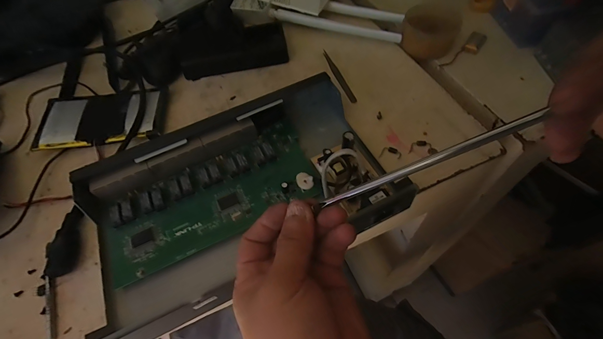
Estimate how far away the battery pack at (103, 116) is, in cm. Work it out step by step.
Edges: (39, 125), (155, 115)
Physical span across the view ≈ 14.9 cm
Span in the image = sqrt((155 - 39)^2 + (125 - 115)^2) = 116 px
Focal length ≈ 300 px
Distance from the camera = focal length * physical span / span in the image = 300 * 14.9 / 116 = 38.5 cm
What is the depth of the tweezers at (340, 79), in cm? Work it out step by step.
Edges: (323, 51), (355, 103)
Physical span across the view ≈ 8.3 cm
Span in the image = sqrt((355 - 323)^2 + (103 - 51)^2) = 61 px
Distance from the camera = focal length * physical span / span in the image = 300 * 8.3 / 61 = 40.8 cm
